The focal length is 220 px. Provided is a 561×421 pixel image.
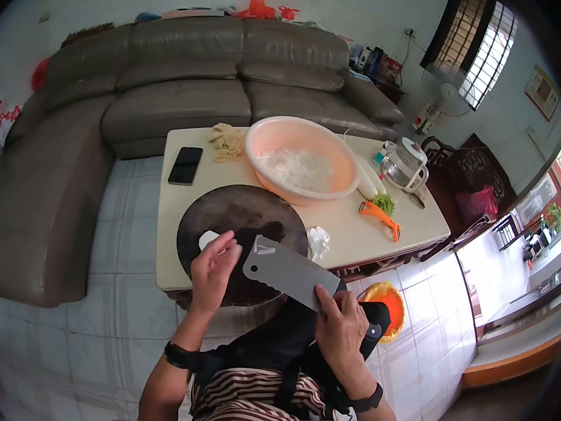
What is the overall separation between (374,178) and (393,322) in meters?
0.625

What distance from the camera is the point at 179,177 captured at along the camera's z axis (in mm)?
593

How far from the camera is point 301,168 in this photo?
0.702 m

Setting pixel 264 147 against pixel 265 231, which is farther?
pixel 264 147

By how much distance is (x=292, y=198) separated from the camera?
60.4 cm

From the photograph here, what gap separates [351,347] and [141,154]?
133.9cm

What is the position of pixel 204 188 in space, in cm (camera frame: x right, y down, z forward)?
(-20.8, -6.3, 57.2)

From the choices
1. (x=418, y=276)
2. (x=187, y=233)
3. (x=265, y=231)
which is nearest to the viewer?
(x=187, y=233)

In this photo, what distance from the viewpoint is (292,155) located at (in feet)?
2.343

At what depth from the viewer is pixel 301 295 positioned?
1.107 ft

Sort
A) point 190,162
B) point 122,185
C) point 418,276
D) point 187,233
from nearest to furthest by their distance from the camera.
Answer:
1. point 187,233
2. point 190,162
3. point 122,185
4. point 418,276

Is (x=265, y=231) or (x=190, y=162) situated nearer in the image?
(x=265, y=231)

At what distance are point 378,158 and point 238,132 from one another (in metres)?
0.632

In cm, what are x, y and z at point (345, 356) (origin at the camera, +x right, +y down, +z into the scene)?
(10.6, 21.7, 26.1)

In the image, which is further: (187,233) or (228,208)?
(228,208)

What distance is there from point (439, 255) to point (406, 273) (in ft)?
2.073

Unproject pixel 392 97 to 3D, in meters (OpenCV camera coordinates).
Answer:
(1.158, -1.145, 1.755)

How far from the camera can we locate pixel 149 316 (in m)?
0.730

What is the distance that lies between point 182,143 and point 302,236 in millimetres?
511

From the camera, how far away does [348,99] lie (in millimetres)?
1379

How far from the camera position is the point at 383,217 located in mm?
692

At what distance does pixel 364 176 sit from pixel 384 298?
534 mm

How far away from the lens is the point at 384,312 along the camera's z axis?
0.492m
